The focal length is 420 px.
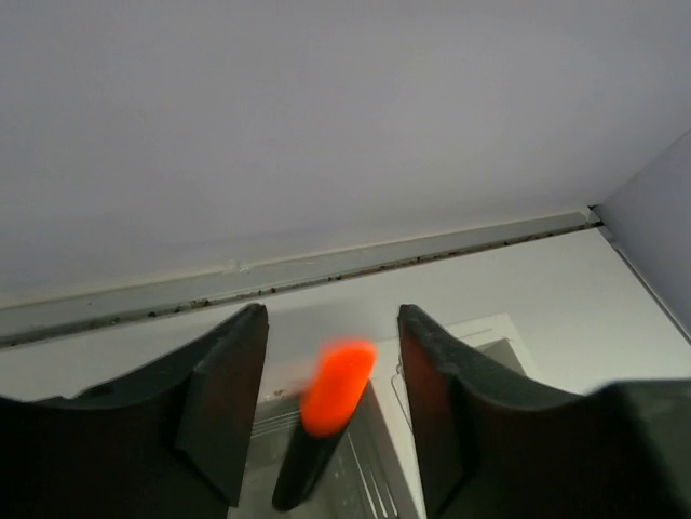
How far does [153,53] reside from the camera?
192 millimetres

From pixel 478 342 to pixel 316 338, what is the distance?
14.9 centimetres

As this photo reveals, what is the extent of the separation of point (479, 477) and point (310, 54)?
0.220 meters

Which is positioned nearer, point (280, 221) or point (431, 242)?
point (280, 221)

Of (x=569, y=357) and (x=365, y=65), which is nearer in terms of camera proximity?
(x=365, y=65)

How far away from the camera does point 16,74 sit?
0.177 meters

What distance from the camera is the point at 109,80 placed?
0.194 metres

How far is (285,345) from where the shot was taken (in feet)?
1.072

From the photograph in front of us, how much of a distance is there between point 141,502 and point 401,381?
14.0 cm

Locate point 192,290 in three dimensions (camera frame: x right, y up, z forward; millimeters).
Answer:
(-123, -20, 334)

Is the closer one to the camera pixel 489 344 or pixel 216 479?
pixel 216 479

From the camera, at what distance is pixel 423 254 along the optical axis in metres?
0.441

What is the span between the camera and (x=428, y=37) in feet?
0.805

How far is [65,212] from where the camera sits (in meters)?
0.248

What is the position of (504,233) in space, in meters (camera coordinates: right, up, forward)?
(0.189, 0.039, 0.511)

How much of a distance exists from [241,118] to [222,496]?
201 millimetres

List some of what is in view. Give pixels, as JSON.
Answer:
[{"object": "blurred black marker", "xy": [323, 424]}]

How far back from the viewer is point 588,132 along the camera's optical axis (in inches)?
16.58
